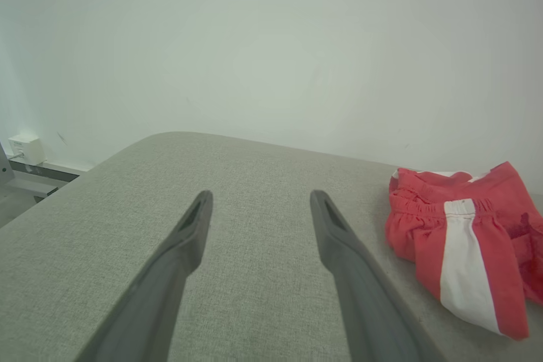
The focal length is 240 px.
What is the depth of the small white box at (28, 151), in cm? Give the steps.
Real size ~ 10.3 cm
Edge pixels: (23, 135), (32, 164)
Size in the image = sqrt((32 - 23)**2 + (164 - 135)**2) = 30 px
Depth = focal length * real size / size in the image = 240 * 10.3 / 30 = 82.4 cm
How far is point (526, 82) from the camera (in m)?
0.504
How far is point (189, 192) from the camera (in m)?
0.319
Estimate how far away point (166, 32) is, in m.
0.583
